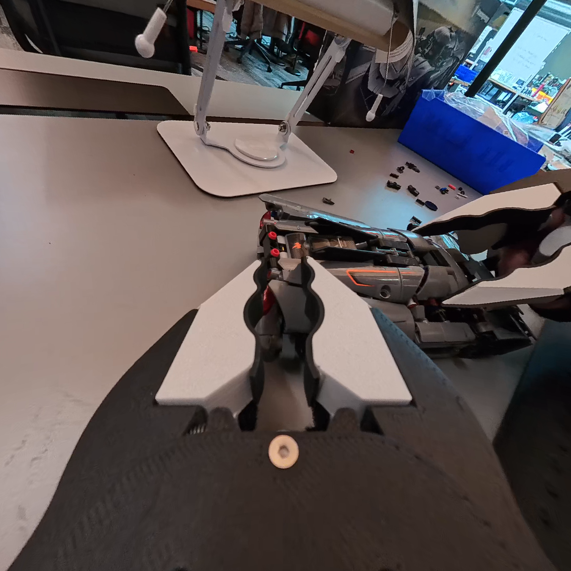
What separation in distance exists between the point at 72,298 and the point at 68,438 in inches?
3.40

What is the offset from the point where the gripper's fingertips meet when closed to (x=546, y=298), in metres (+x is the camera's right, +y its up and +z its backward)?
(0.169, -0.024, -0.003)

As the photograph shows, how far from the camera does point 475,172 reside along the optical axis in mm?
531

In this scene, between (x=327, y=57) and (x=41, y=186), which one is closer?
(x=41, y=186)

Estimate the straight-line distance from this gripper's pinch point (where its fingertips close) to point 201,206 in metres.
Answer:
0.150

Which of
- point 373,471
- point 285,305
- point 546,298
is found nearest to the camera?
point 373,471

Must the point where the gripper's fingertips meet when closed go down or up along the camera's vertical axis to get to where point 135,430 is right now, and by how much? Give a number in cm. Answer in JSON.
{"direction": "down", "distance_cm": 4.9}

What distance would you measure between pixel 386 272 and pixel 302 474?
0.466ft

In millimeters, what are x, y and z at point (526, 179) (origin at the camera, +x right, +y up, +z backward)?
(192, 84, -191)

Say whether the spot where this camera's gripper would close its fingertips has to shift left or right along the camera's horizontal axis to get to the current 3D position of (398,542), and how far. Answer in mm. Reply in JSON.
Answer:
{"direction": "right", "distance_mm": 18}

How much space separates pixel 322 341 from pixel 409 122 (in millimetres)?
684

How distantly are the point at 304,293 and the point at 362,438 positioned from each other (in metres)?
0.092

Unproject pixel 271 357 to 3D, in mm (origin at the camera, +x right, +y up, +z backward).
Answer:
(-9, -48, -158)

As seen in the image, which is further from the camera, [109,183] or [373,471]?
[109,183]

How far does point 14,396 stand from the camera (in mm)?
125

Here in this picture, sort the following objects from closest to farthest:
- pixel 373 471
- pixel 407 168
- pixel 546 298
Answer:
pixel 373 471 → pixel 546 298 → pixel 407 168

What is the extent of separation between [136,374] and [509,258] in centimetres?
29.7

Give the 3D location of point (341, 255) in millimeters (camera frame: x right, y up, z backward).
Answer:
(38, 20, -161)

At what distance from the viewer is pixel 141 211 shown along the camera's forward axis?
22.3cm

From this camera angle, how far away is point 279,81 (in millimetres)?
3024

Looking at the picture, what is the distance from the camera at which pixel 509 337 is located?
0.192 metres

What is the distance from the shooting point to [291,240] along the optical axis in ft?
0.539

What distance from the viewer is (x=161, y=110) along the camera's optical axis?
1.130 ft

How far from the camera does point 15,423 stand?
119mm

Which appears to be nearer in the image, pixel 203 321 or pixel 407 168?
pixel 203 321

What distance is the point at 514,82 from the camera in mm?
3925

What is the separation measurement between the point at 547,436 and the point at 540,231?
0.163m
